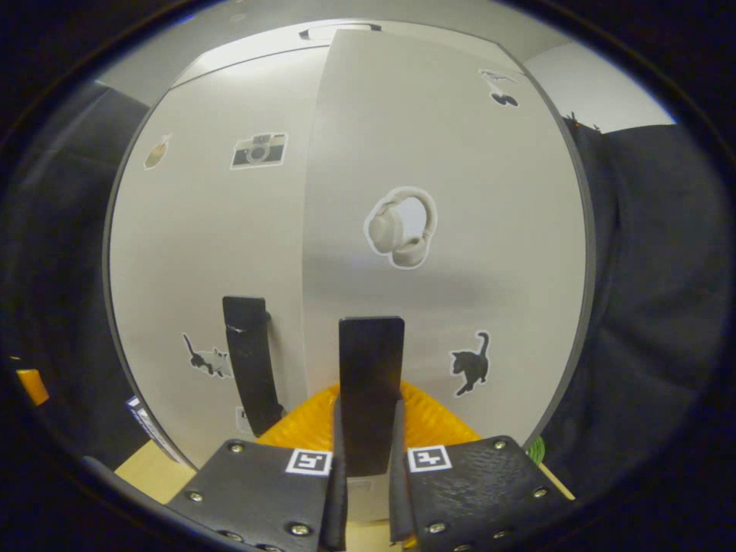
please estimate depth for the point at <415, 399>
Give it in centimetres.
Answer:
11.1cm
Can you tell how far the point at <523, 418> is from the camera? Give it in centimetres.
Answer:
16.1cm
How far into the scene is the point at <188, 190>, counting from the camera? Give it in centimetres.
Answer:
14.7cm
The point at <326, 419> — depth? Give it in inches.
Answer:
3.6in
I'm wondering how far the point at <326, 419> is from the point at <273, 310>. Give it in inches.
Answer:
3.7in
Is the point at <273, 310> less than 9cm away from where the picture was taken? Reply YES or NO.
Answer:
NO
